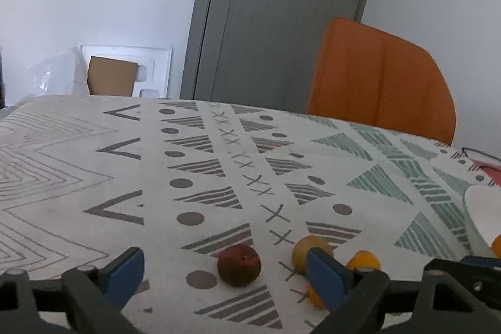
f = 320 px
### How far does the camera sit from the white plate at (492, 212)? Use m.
About 0.282 m.

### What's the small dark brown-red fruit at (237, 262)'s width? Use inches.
About 1.0 in.

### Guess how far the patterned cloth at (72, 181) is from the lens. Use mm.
About 232 mm.

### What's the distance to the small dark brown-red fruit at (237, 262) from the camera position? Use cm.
About 18.1 cm.

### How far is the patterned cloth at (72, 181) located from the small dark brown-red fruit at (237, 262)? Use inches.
About 5.7 in.

